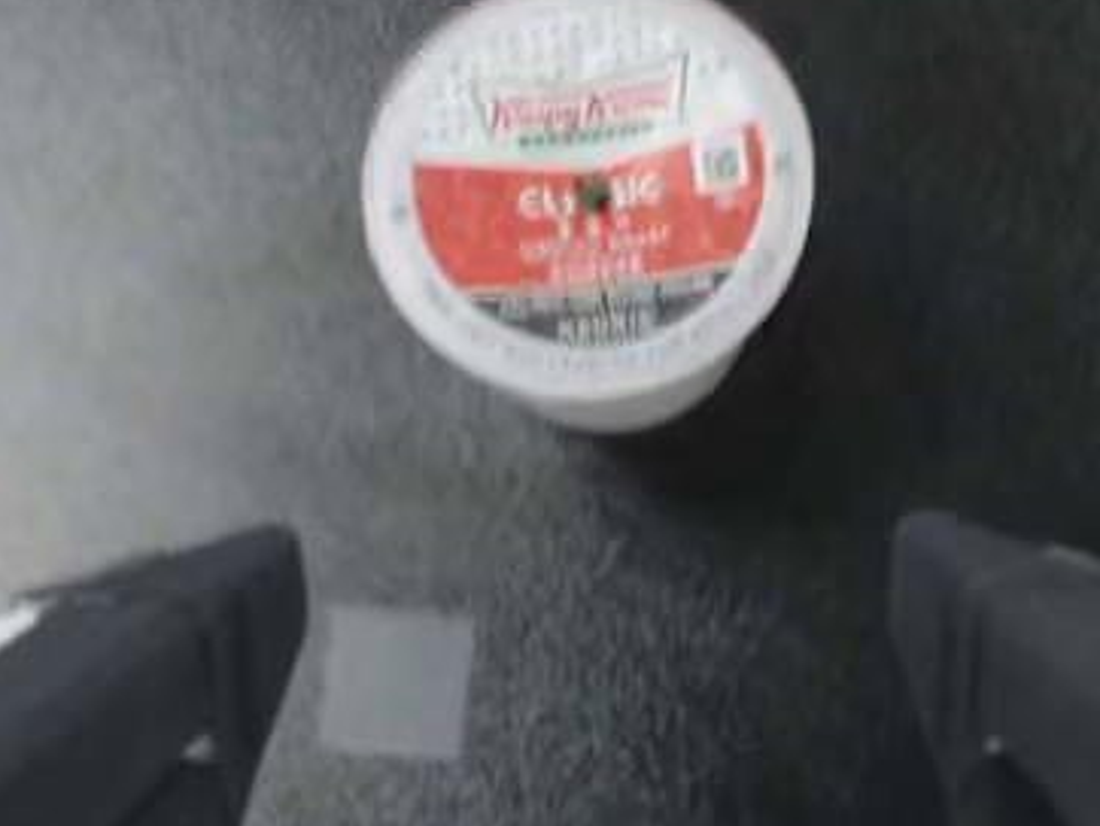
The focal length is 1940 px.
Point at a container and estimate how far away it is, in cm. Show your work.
Pixel: (591, 147)
Edge pixels: (460, 369), (717, 3)
Apparent size = √((717 - 460)² + (369 - 3)²) = 447 px
Real size ≈ 5.7 cm
Depth = focal length × real size / apparent size = 1940 × 5.7 / 447 = 24.7 cm
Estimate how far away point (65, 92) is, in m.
0.26
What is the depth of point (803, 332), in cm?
24.7
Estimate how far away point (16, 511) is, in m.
0.25
